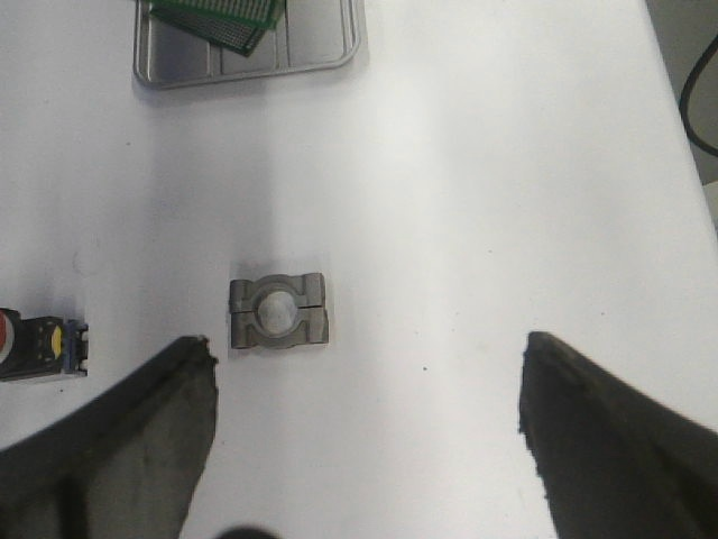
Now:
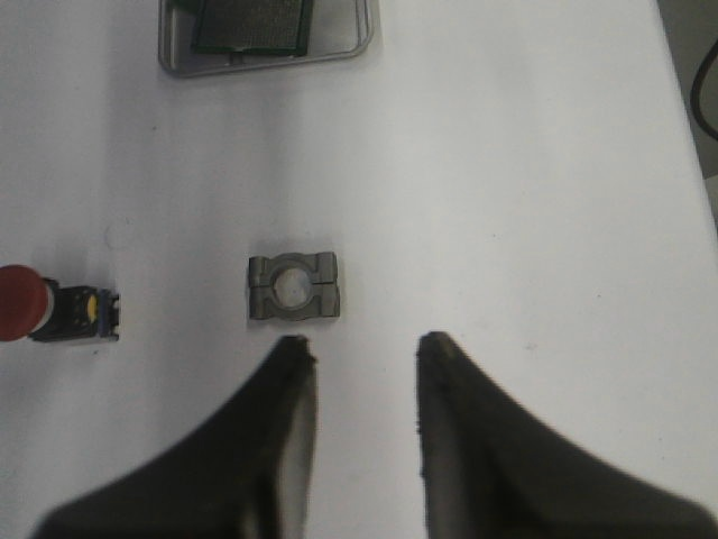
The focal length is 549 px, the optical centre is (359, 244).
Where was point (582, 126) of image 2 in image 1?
[581, 136]
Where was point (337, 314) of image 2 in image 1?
[325, 341]
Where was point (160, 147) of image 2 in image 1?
[134, 165]
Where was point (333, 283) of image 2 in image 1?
[321, 306]
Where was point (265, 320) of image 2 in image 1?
[247, 349]
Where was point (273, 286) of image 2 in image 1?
[256, 312]
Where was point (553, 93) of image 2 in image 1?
[549, 103]
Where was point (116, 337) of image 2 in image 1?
[83, 372]
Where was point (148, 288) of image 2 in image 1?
[120, 316]
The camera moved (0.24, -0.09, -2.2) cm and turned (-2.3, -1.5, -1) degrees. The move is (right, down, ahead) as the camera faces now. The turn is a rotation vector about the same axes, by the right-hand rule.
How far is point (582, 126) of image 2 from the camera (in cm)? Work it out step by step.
Same point in image 1: (581, 136)
Lens distortion: small
Corrected for the turn = (581, 136) rotated by (2.3, 1.5, 1) degrees = (602, 116)
Disparity in x = 602 - 582 = 20 px
Pixels from centre = 602 - 359 = 243 px
Depth = (focal length × move right - pixels from centre × move ahead) / disparity = (549 × 0.24 - 243 × (-2.2)) / 20 = (131.76 - (-534.6)) / 20 = 666.36 / 20 = 33.3 cm
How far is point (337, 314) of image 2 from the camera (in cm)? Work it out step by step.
Same point in image 1: (325, 341)
Lens distortion: small
Corrected for the turn = (325, 341) rotated by (2.3, 1.5, 1) degrees = (338, 318)
Disparity in y = 318 - 314 = 4 px, too small to triangulate
Depth ≈ 31.9 cm
